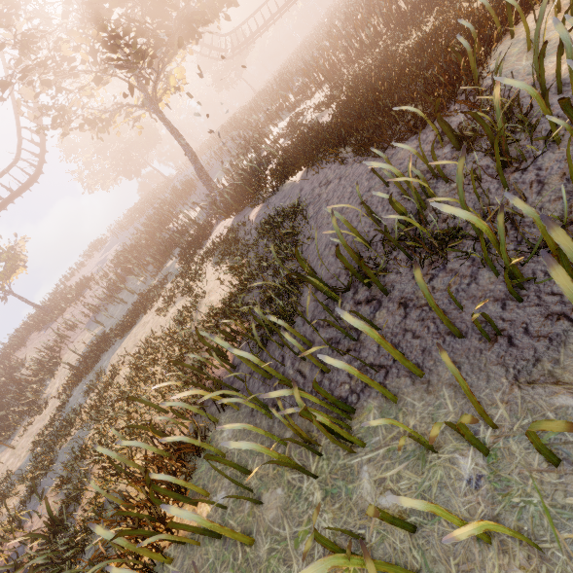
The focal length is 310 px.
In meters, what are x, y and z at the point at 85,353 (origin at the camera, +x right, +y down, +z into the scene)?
(-11.06, 3.66, 16.90)

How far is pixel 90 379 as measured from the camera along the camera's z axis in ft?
40.1

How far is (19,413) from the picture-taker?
17945mm

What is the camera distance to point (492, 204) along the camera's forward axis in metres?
3.63

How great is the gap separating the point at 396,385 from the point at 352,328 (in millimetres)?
1081

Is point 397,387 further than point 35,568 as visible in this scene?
No

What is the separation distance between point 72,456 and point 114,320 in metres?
9.81

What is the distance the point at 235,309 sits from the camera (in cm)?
733

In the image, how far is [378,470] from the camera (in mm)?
2707

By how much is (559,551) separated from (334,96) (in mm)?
16116

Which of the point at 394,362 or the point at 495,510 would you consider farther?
the point at 394,362

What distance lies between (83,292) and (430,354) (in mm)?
32820

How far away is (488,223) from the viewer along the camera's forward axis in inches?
138

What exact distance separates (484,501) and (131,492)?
228 inches

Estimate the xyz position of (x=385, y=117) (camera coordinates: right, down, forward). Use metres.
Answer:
(2.22, -3.81, 6.98)

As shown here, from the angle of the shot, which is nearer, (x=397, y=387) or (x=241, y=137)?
(x=397, y=387)

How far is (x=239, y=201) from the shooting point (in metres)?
13.8

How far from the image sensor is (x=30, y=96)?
39.7 feet

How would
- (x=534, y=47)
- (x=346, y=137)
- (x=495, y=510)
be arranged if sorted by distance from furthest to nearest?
(x=346, y=137), (x=534, y=47), (x=495, y=510)

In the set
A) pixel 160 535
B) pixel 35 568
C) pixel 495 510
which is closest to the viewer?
pixel 495 510

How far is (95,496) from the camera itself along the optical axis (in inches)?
243

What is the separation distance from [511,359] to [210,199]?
1272cm

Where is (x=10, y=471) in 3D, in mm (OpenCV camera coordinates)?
(-11237, 7490, 12539)
